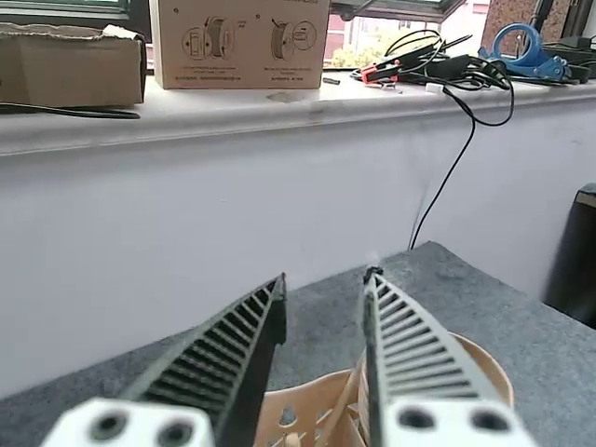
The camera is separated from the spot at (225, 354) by 9.8cm.
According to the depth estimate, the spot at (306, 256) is 58.3cm from the camera.
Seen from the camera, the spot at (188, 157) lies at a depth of 42.9cm.
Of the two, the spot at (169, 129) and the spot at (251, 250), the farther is the spot at (251, 250).
